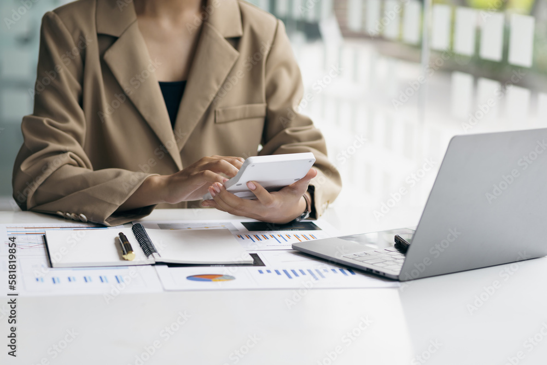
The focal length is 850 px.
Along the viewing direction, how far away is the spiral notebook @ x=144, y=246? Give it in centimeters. 110.9 centimeters.
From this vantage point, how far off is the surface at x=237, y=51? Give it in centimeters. 151.5 centimeters.
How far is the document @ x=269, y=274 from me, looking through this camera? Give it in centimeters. 104.5 centimeters.
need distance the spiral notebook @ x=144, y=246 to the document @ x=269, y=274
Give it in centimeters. 17.9 centimeters.
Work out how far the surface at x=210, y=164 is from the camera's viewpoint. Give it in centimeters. 125.5 centimeters.
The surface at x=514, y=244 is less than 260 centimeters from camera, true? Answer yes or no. Yes.
